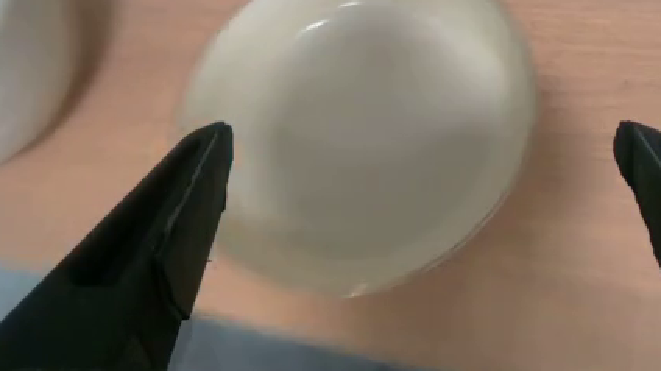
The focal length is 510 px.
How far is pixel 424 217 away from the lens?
0.20m

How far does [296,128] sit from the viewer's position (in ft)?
0.76

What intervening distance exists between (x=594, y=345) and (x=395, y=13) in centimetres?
16.5

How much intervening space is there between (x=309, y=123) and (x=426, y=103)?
0.174 ft

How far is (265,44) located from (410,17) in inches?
2.73

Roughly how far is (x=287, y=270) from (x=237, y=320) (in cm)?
2.8

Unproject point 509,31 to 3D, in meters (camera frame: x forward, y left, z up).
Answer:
(0.202, -0.075, 0.064)

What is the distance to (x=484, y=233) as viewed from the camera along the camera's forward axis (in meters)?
0.19

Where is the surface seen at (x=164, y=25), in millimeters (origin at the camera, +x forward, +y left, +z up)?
(281, 89, 87)

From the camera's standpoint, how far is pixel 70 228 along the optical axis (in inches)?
9.80

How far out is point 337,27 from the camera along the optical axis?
0.803 feet

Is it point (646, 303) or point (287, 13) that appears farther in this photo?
point (287, 13)

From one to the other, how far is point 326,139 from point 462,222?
0.07 meters

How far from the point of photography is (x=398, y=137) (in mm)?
214

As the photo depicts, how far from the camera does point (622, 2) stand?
0.20m

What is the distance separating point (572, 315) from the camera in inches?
6.73

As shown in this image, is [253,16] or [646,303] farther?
[253,16]

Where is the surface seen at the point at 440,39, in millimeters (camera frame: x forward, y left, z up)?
(225, -50, 67)

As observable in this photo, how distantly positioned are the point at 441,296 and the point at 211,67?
0.14 meters

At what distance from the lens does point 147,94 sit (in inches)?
10.44

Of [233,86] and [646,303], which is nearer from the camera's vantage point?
[646,303]
